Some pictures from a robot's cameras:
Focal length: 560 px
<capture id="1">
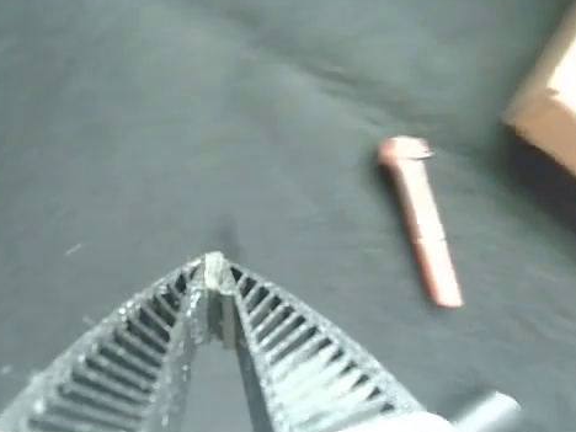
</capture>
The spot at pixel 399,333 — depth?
23.9 cm.

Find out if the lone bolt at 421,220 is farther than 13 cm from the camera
Yep.

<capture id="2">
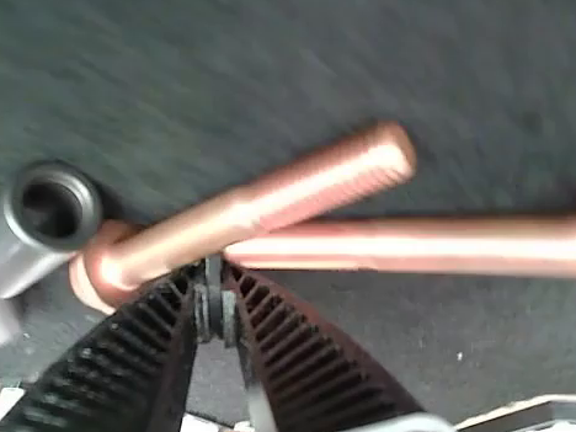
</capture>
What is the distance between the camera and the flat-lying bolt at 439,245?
12.1 cm.

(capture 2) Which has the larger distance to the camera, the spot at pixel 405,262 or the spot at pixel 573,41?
The spot at pixel 405,262.

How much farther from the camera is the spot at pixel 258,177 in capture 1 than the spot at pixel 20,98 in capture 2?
12.1 cm.

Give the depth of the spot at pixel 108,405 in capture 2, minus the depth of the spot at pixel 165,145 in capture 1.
-13.5 cm.

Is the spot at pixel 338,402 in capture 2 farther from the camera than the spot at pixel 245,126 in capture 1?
Nope.

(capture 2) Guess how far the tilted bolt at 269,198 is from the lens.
11.5 cm.

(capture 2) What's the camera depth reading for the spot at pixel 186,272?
12.6 cm.

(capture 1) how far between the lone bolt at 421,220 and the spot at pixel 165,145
11.2 cm.

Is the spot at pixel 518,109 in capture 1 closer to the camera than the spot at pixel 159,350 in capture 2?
Nope.

